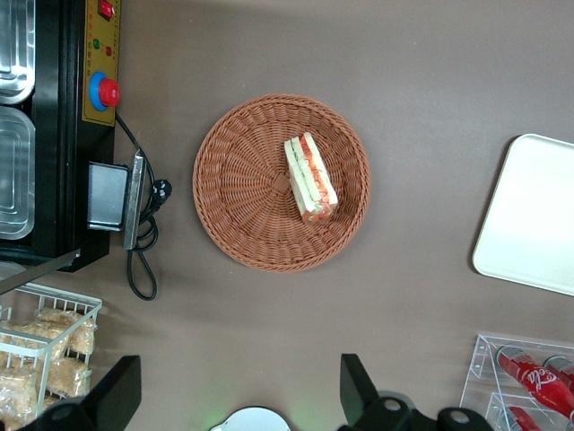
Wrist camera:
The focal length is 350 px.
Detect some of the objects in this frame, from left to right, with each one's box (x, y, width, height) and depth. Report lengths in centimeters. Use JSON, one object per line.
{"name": "clear plastic container", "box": [0, 106, 35, 134], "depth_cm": 47.9}
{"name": "packaged bread", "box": [0, 321, 69, 39], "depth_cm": 58.6}
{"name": "black machine", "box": [0, 0, 120, 271], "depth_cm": 46.5}
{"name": "white wire basket", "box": [0, 283, 102, 135], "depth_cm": 66.1}
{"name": "packaged bread", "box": [37, 308, 59, 47], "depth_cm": 62.2}
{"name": "packaged bread", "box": [47, 357, 44, 41], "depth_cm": 61.0}
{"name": "round wicker basket", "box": [193, 94, 177, 178], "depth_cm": 61.5}
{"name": "packaged bread", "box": [284, 132, 54, 92], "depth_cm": 50.4}
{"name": "clear plastic bin", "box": [460, 335, 114, 96], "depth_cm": 68.7}
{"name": "white tray", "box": [473, 134, 101, 161], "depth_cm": 64.2}
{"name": "red soda can", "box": [496, 346, 78, 75], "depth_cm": 57.1}

